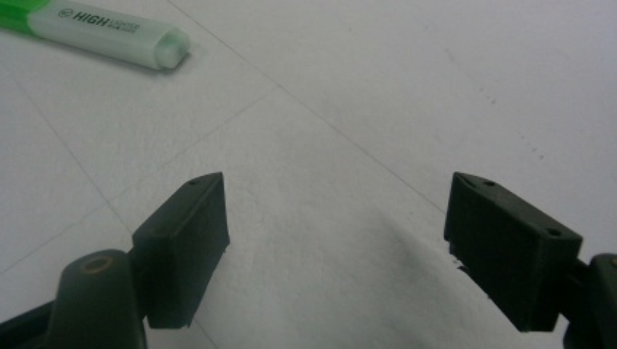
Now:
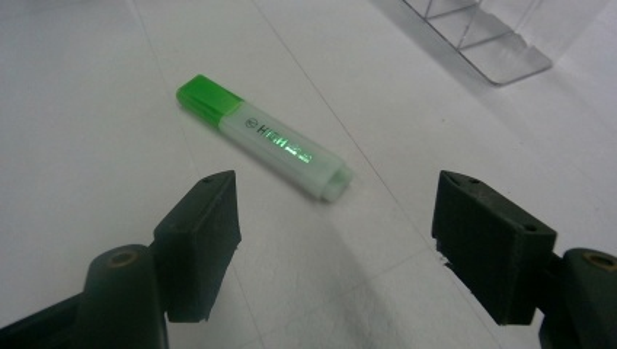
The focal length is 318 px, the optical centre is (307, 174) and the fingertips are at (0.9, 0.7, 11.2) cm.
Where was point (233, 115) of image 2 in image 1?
[42, 10]
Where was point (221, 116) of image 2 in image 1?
[27, 13]
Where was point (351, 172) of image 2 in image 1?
[187, 37]
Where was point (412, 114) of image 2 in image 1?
out of view
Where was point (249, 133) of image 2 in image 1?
[64, 22]
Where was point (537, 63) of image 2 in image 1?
out of view
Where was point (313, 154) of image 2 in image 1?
[140, 25]
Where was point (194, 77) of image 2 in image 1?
out of view
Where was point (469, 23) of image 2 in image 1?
out of view
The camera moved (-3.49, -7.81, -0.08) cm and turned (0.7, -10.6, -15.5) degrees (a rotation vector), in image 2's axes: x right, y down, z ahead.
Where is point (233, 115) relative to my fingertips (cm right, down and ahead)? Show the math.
In image 1: (42, 10)
Lens distortion: small
Corrected for the turn = (42, 10) rotated by (-0.7, 10.6, 15.5) degrees = (174, -18)
Disparity in y = -18 - 115 = -133 px
Pixels from centre = -18 - 174 = -192 px
Depth = (focal length · move down - pixels from centre · move ahead) / disparity = (318 · (-7.81) - (-192) · (-0.08)) / (-133) = (-2483.58 - 15.36) / (-133) = -2498.94 / (-133) = 18.8 cm
Right of the camera = (x - centre x) · depth / focal length = (233 - 307) · 18.8 / 318 = -4.4 cm
Down from the camera = (y - centre y) · depth / focal length = (115 - 174) · 18.8 / 318 = -3.5 cm
From the fingertips = (right, down, depth) - fingertips = (-4.4, -3.5, 18.8) - (0.9, 0.7, 11.2) = (-5.3, -4.2, 7.6) cm
If I closed now, would that point be between the fingertips? no
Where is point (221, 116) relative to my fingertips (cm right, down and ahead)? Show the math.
In image 1: (27, 13)
Lens distortion: small
Corrected for the turn = (27, 13) rotated by (-0.7, 10.6, 15.5) degrees = (162, -17)
Disparity in y = -17 - 116 = -133 px
Pixels from centre = -17 - 174 = -191 px
Depth = (focal length · move down - pixels from centre · move ahead) / disparity = (318 · (-7.81) - (-191) · (-0.08)) / (-133) = (-2483.58 - 15.28) / (-133) = -2498.86 / (-133) = 18.8 cm
Right of the camera = (x - centre x) · depth / focal length = (221 - 307) · 18.8 / 318 = -5.1 cm
Down from the camera = (y - centre y) · depth / focal length = (116 - 174) · 18.8 / 318 = -3.4 cm
From the fingertips = (right, down, depth) - fingertips = (-5.1, -3.4, 18.8) - (0.9, 0.7, 11.2) = (-6.0, -4.1, 7.6) cm
If I closed now, would that point be between the fingertips? no
